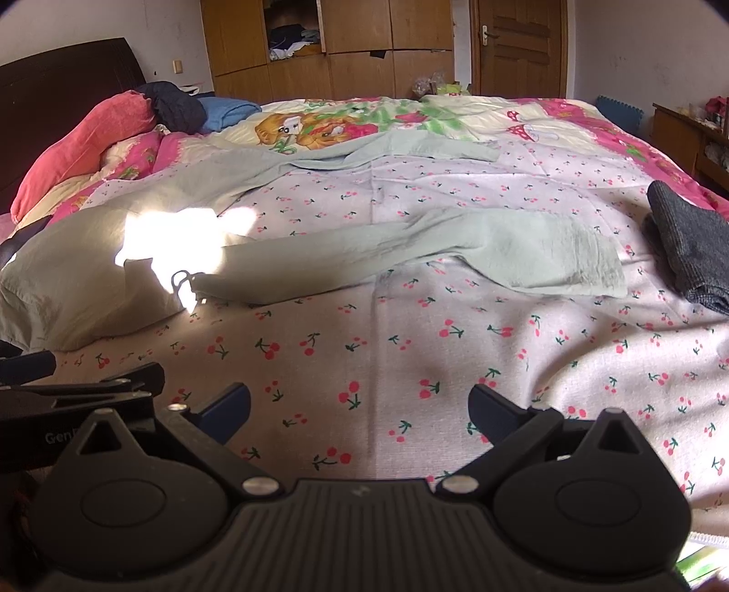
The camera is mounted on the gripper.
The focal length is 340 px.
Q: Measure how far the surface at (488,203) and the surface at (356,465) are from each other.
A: 33.5 cm
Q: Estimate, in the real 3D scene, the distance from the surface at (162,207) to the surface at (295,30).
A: 252.5 cm
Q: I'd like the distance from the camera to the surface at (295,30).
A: 191.5 cm
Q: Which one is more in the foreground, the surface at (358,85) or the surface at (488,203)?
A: the surface at (488,203)
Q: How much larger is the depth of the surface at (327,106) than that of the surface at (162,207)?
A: 64.4 cm
